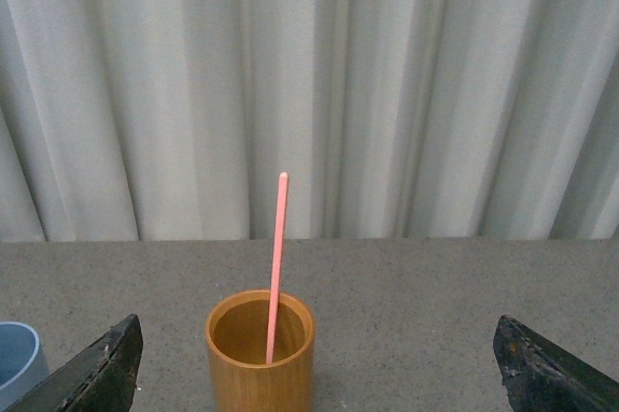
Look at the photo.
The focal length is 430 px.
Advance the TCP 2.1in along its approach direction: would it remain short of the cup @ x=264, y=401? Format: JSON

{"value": true}

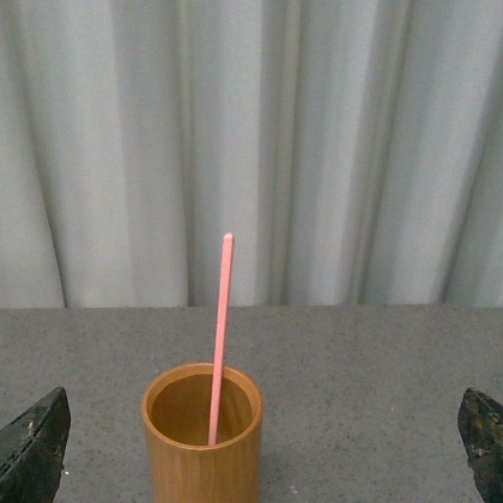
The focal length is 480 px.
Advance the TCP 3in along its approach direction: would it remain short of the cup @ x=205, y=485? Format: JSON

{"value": true}

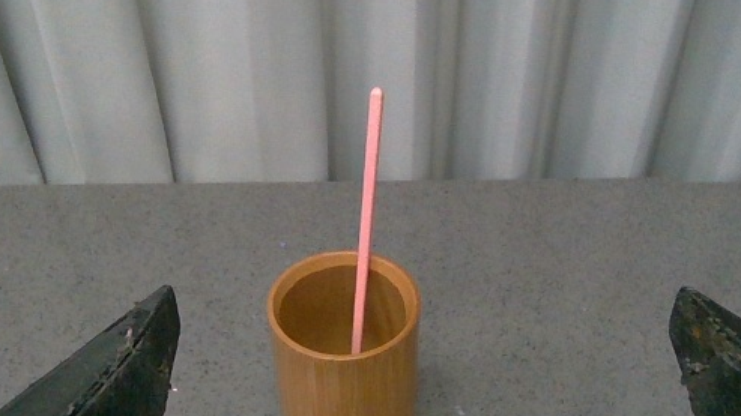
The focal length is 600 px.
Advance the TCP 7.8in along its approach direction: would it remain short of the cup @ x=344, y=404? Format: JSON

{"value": false}

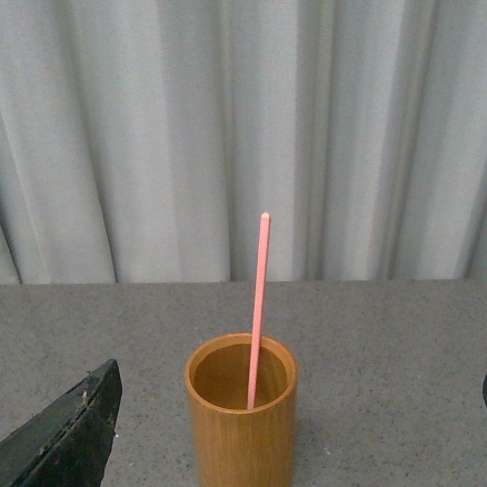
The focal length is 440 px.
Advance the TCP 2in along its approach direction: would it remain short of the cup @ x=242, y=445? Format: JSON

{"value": true}

